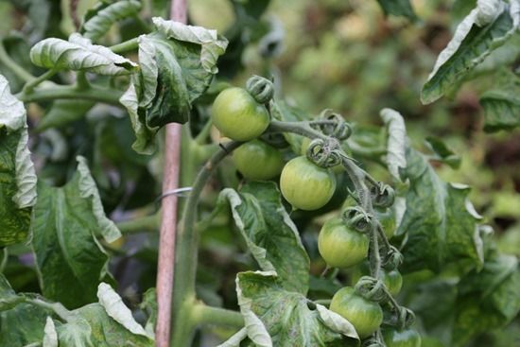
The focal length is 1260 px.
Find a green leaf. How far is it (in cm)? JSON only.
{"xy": [70, 238], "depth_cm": 76.2}
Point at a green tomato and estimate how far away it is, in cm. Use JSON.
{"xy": [239, 114], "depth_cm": 69.2}
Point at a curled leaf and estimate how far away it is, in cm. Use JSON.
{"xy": [198, 38], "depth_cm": 67.5}
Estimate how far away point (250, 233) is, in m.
0.724
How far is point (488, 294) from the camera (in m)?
0.891
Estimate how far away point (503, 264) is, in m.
0.897
